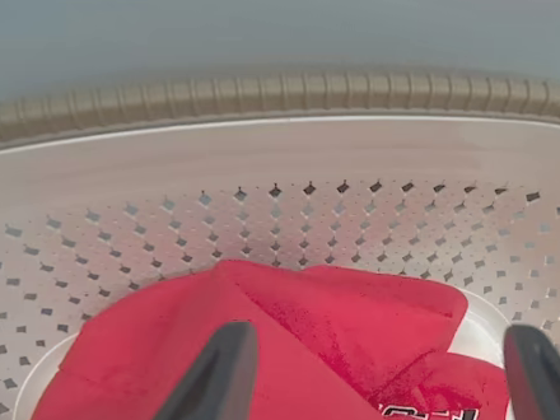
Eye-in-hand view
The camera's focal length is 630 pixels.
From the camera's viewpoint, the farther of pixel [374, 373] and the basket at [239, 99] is pixel [374, 373].
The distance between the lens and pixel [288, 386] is 19.7 centimeters.
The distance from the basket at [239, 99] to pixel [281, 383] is 8.9 centimeters.
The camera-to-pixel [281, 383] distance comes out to 19.6 centimeters.
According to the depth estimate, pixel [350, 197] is 22.7 centimeters from the camera.
